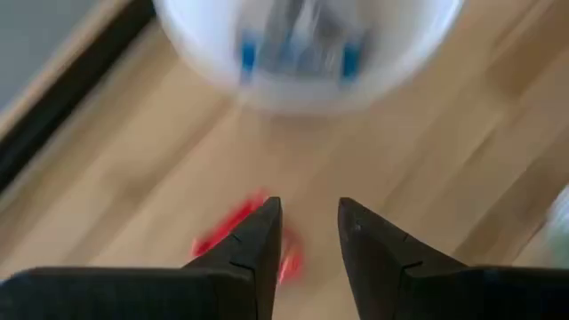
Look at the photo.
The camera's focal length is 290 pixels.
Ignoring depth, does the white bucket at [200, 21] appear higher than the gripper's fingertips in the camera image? yes
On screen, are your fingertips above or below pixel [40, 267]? above
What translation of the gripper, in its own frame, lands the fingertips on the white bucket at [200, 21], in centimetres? left 5.4; up 7.3; forward 6.4
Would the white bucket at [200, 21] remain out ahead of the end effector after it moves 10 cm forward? no
